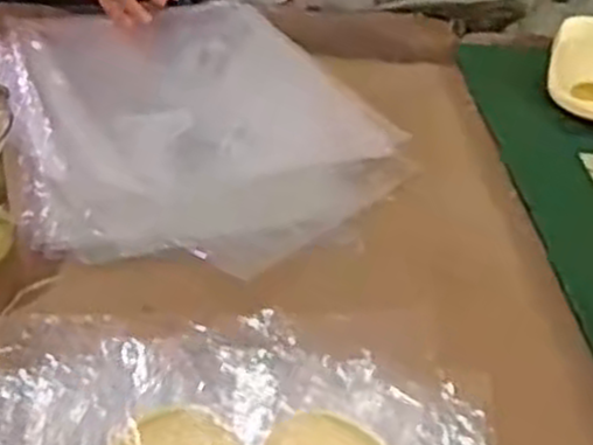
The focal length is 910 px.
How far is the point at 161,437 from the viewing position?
616 millimetres

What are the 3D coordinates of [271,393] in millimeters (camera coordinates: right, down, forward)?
(-21, 126, 693)

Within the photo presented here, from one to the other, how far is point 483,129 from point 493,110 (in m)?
0.042

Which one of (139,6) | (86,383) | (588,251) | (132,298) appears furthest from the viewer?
(139,6)

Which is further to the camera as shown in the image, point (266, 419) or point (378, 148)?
point (378, 148)

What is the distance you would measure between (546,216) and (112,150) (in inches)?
17.09

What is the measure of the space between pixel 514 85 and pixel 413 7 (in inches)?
9.07

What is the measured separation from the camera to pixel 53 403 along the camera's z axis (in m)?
0.646

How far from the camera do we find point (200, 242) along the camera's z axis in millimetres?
812

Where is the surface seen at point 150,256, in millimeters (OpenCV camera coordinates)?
(-131, 30, 801)

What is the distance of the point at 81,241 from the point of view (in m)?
0.805

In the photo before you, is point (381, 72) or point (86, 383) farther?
point (381, 72)

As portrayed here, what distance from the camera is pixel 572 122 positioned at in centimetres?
106.3

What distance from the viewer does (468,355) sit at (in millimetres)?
758

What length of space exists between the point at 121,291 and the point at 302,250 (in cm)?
16.4

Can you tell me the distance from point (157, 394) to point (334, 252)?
221mm

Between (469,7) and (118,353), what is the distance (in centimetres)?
76.3

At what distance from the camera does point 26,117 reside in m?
0.930

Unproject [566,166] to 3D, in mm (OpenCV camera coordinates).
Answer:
(277, -61, 993)

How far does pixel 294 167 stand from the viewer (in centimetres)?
88.9

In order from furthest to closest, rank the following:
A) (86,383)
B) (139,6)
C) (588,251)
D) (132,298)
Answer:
(139,6)
(588,251)
(132,298)
(86,383)

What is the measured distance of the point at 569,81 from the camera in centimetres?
107.2

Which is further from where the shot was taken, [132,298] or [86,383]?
[132,298]
